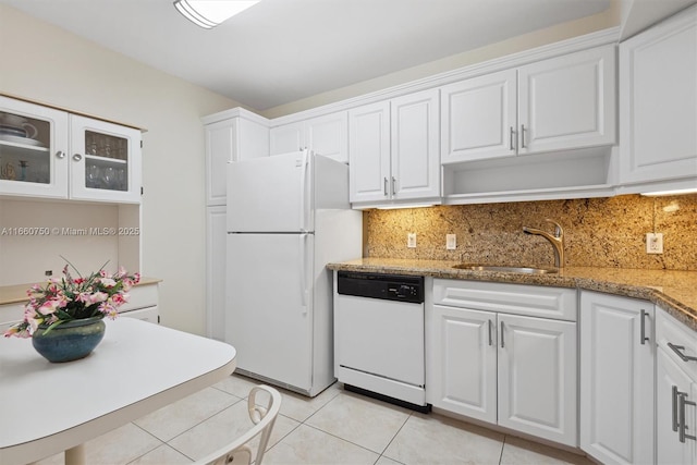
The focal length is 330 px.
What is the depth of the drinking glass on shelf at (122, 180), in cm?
238.7
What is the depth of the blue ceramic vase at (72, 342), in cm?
102.6
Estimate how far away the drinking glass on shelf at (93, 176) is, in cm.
222.1
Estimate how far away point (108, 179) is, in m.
2.321
